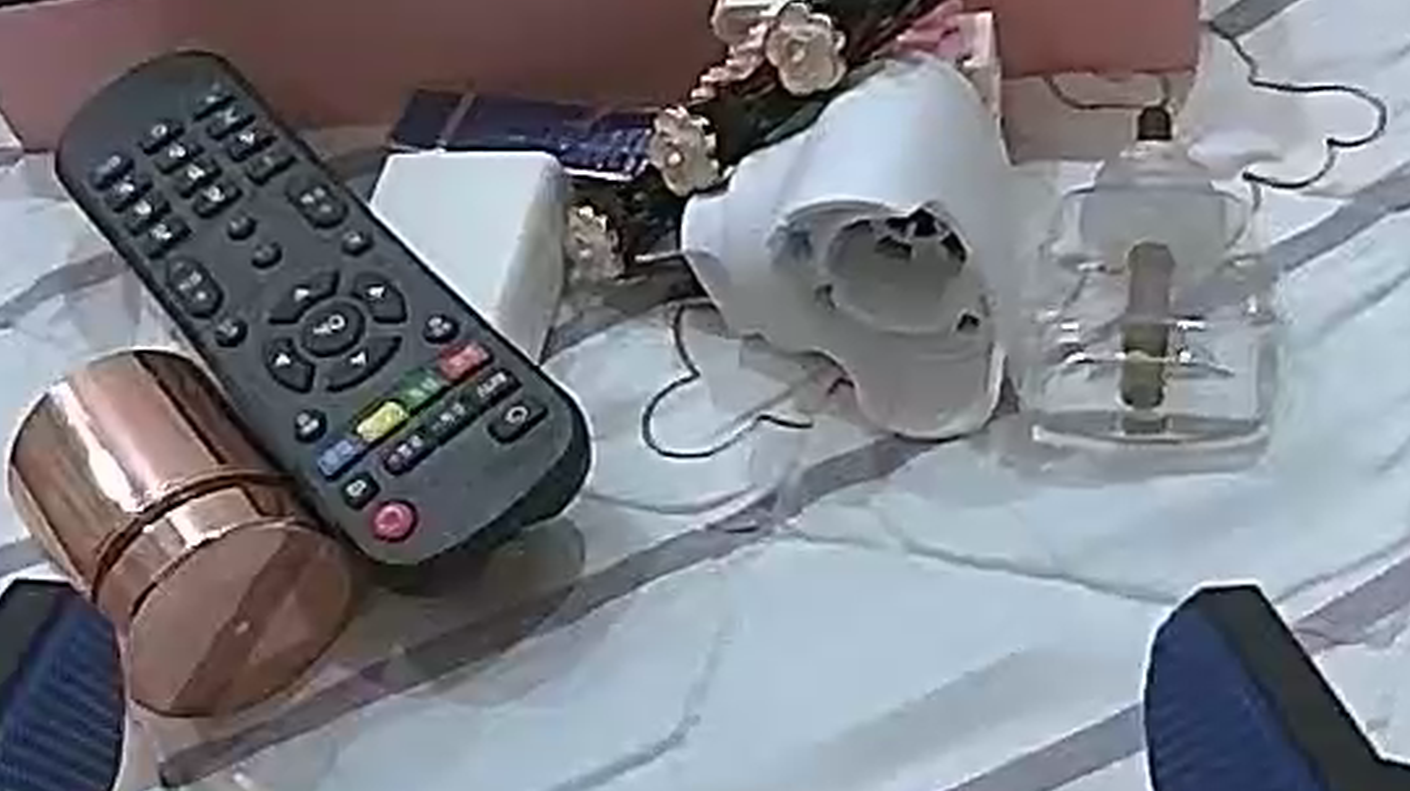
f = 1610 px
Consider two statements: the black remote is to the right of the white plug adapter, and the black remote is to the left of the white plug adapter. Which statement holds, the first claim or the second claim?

the second claim

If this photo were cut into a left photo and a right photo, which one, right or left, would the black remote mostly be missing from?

right

